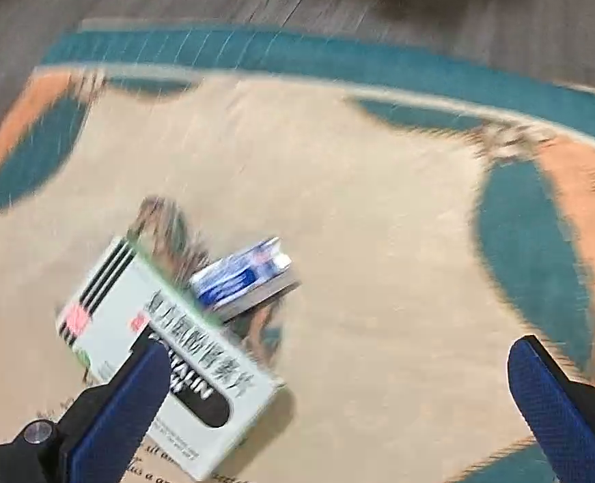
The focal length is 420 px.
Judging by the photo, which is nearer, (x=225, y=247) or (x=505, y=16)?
(x=225, y=247)

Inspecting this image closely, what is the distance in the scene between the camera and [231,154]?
265 millimetres

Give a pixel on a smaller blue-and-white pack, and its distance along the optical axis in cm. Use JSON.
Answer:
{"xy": [246, 277], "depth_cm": 22.7}

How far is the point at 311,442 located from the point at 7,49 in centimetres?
109.4

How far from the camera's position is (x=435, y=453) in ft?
0.60

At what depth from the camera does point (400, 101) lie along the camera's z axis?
0.825 ft

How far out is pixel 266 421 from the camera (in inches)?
8.14

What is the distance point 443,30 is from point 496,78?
41.5 centimetres

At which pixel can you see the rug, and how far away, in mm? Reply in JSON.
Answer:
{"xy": [358, 165], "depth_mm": 247}

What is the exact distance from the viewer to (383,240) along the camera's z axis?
0.23 metres

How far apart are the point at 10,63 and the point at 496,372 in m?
1.07

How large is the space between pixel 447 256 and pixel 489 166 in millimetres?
63

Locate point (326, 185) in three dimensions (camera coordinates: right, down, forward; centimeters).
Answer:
(1.7, -3.3, 24.7)

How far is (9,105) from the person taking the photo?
68.8cm

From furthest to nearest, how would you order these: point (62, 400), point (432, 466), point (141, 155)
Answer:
point (141, 155) → point (62, 400) → point (432, 466)

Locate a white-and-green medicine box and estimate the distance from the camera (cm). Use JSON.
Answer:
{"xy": [187, 353], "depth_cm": 20.1}

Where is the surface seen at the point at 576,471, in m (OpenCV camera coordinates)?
(0.056, 0.048, 0.063)

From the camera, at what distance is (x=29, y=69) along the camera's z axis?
718 mm

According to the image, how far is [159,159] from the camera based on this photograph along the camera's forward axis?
275 mm

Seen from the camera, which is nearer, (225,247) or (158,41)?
(225,247)
